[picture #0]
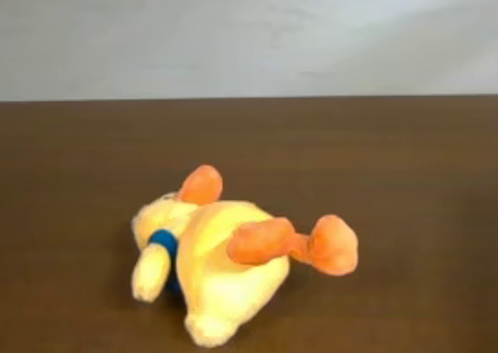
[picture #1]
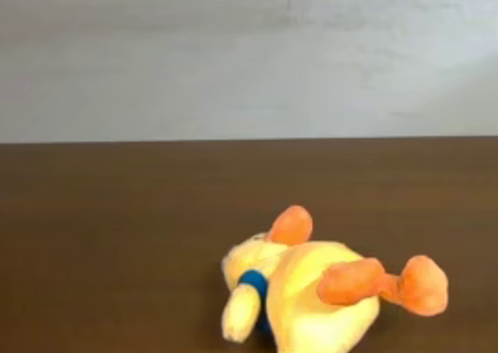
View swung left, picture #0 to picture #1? yes
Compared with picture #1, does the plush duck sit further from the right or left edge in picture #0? right
